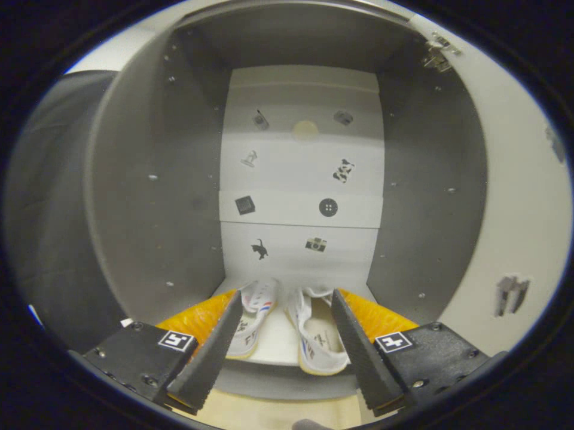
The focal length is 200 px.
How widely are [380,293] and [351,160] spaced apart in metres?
0.315

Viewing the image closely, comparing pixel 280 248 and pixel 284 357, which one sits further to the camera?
pixel 280 248

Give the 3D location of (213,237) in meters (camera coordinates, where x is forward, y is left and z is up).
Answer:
(0.371, 0.148, -0.051)

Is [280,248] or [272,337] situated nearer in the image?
[272,337]

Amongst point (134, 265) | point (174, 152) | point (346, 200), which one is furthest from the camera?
point (346, 200)

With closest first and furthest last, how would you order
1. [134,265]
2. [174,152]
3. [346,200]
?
[134,265], [174,152], [346,200]

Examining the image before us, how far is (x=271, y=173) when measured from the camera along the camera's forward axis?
38.9 centimetres

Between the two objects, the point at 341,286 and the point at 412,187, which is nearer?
the point at 412,187

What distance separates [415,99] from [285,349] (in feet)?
1.593

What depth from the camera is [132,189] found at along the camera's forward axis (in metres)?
0.158

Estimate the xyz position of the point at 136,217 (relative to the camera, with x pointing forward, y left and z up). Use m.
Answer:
(0.167, 0.163, -0.001)

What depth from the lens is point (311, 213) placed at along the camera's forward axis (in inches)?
15.45

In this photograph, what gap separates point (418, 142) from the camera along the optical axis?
22.9 centimetres

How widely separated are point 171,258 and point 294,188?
0.269 meters

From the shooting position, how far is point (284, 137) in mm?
381

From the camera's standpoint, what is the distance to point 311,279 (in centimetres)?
41.4

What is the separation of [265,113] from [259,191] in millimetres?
203

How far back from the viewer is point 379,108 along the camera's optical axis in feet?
1.158

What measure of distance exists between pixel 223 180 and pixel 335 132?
26.2 cm

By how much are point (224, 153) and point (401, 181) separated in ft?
1.164

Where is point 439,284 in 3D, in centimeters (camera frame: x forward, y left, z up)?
(16.6, -18.3, -9.2)

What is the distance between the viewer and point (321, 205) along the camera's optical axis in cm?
38.9

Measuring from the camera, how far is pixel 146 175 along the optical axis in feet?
0.590
